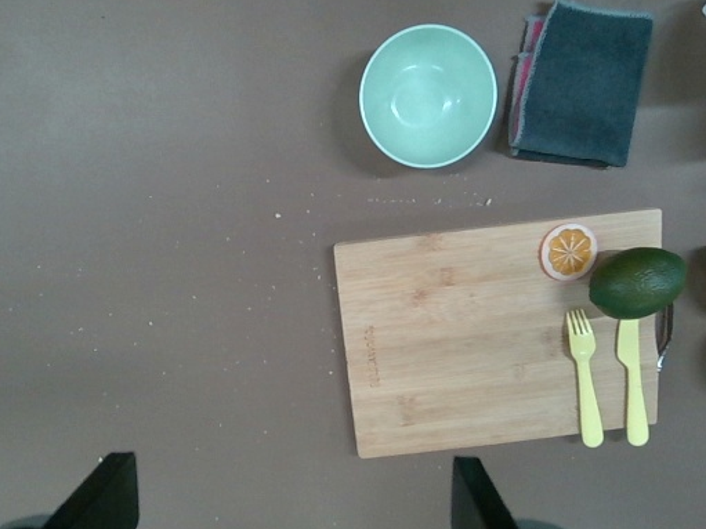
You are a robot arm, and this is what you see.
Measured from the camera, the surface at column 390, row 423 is 569 millimetres away.
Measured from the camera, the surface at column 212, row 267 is 543 millimetres away.
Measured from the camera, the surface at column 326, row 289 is 552 millimetres away.
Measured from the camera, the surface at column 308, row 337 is 562 millimetres away.
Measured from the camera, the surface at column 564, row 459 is 601 millimetres away.
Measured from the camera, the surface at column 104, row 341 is 553 millimetres away.
